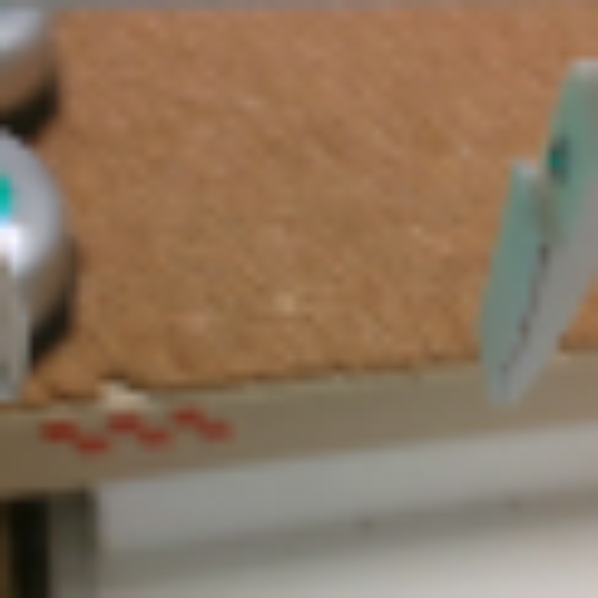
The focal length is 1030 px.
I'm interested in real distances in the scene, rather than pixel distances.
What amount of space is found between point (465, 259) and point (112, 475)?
4.50 inches

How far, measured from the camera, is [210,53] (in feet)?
1.117

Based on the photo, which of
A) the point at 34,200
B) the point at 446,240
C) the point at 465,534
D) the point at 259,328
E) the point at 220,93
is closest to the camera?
the point at 34,200

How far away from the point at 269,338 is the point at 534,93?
0.457 feet

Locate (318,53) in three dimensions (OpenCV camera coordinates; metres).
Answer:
(0.006, -0.081, 0.346)

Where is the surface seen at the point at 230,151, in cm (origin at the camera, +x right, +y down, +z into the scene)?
(-2.1, -4.4, 31.1)

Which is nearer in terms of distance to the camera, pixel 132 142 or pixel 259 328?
pixel 259 328

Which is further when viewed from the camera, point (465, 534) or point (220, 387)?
point (465, 534)

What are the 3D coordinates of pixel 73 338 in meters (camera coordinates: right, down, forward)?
(-0.057, 0.010, 0.259)

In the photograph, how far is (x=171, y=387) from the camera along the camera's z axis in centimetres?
25.3

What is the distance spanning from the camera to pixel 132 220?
28.8 cm

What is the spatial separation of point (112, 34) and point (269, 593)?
0.193 meters

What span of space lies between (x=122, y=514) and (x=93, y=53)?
0.487 ft

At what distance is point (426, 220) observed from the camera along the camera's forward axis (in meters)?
0.301

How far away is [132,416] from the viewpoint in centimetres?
25.5

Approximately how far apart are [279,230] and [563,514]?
0.537 ft

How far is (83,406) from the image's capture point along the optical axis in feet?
0.813

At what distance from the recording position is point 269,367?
0.851ft

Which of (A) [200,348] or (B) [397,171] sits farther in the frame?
(B) [397,171]

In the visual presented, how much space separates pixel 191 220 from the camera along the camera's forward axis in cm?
29.0

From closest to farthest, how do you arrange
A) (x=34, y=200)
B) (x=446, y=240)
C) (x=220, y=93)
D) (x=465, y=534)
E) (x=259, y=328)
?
1. (x=34, y=200)
2. (x=259, y=328)
3. (x=446, y=240)
4. (x=220, y=93)
5. (x=465, y=534)

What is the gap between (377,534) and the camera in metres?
0.360

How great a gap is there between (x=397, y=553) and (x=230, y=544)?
58 millimetres
